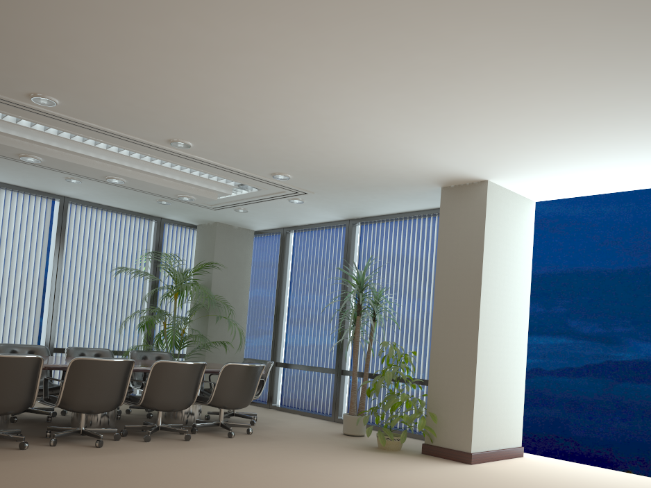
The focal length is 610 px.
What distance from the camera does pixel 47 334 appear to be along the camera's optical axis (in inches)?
349

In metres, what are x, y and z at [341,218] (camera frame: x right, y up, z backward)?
(0.23, 0.38, -9.29)

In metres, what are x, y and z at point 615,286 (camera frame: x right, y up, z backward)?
(14.20, -2.09, -29.99)

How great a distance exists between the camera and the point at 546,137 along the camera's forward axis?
5.34 m

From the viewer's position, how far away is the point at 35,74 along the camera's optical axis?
4857 mm

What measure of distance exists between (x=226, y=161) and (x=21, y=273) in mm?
4136

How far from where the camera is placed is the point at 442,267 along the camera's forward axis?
22.8 ft

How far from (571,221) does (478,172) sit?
27040mm

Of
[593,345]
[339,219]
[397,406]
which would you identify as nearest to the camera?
[397,406]

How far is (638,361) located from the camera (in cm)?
2896

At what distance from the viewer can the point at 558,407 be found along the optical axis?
29.8m

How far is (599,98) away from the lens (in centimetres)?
453

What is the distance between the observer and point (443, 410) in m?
6.59

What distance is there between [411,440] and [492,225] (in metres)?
2.93

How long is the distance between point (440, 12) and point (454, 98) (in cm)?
118

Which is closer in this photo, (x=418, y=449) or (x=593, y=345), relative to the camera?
(x=418, y=449)

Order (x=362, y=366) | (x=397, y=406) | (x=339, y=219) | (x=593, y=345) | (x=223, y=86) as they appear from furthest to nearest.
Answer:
1. (x=593, y=345)
2. (x=339, y=219)
3. (x=362, y=366)
4. (x=397, y=406)
5. (x=223, y=86)

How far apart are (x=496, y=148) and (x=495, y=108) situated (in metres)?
0.95

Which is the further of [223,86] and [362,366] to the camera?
[362,366]

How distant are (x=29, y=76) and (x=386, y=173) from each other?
11.6 ft

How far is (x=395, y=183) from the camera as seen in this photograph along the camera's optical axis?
23.5 feet

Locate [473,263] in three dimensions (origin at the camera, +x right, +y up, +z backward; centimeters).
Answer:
(161, -21, -667)

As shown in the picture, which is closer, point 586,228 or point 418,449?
point 418,449
